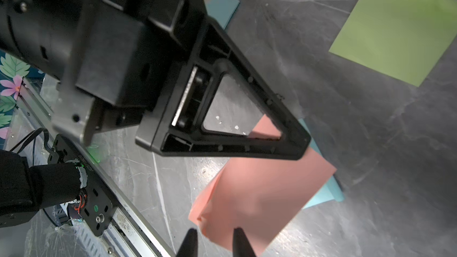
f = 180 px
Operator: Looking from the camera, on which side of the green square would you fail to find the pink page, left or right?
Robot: Right
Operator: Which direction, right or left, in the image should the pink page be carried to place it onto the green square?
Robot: Right
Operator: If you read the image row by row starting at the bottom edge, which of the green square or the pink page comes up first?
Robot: The pink page
